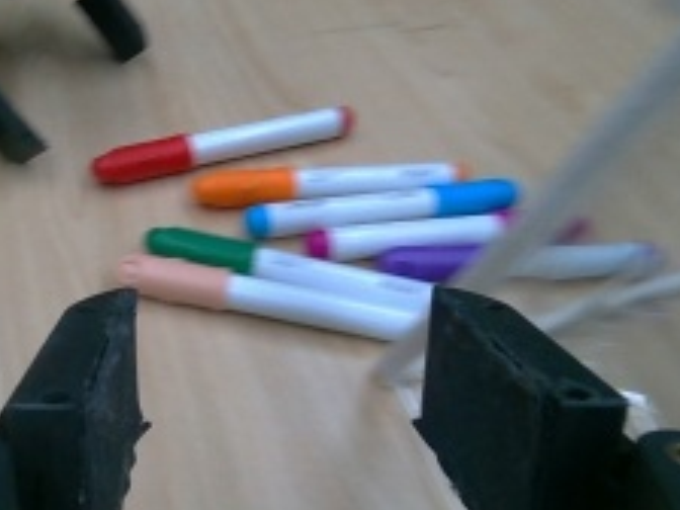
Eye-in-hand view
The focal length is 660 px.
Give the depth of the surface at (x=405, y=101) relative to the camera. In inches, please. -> approx. 15.2 in
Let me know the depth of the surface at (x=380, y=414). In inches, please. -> approx. 10.1 in
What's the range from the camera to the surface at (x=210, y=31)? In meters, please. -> approx. 0.390 m
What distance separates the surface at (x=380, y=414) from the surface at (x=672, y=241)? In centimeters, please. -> approx. 19.1 cm
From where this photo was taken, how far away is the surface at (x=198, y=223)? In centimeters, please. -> approx. 29.4 cm
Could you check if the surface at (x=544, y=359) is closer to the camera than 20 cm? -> yes
